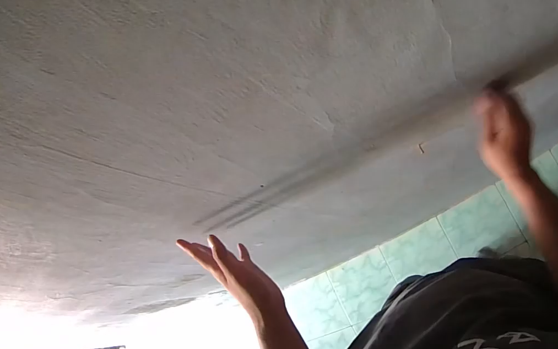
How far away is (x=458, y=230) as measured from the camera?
1279 mm

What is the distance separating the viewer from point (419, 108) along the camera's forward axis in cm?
39.1

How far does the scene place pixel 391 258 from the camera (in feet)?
4.618

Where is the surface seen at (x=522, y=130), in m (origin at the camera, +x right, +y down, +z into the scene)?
(0.330, -0.056, 0.375)

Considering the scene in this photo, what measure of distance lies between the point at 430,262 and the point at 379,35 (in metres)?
1.297

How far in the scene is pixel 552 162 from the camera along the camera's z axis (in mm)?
1060

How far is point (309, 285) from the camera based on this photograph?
5.358 ft

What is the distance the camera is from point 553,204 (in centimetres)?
33.6

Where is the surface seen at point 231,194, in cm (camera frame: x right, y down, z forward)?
(-6.3, 2.7, 44.6)

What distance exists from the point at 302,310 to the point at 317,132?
1498 mm

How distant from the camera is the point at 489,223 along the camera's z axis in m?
1.194

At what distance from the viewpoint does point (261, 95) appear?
0.277 meters

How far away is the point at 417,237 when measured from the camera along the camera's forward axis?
1380mm

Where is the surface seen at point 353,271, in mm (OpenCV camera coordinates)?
(328, 455, 1507)

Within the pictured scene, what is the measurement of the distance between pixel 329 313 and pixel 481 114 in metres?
1.369
